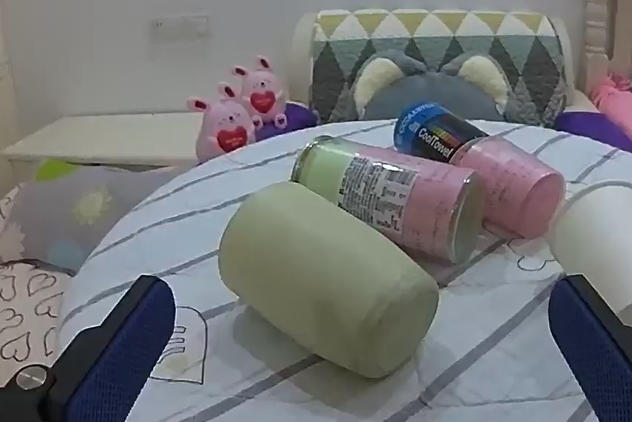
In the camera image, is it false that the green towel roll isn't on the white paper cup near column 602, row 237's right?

no

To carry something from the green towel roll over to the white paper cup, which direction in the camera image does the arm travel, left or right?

right

